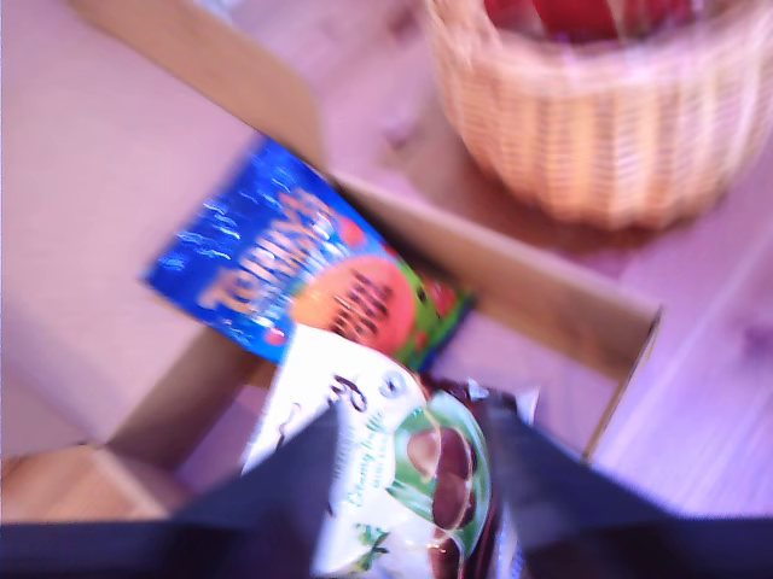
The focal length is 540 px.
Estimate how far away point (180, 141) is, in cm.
27.8
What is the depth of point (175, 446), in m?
0.29
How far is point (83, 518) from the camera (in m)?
0.30
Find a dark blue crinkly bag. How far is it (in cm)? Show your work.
Pixel: (274, 256)
Opposite edges: (258, 354), (364, 222)
Apparent size = sqrt((364 - 258)**2 + (354 - 222)**2) = 169 px
Real size ~ 8.2 cm
Distance = focal length * real size / apparent size = 540 * 8.2 / 169 = 26.2 cm
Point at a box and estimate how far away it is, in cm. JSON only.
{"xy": [548, 319], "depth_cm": 26.8}
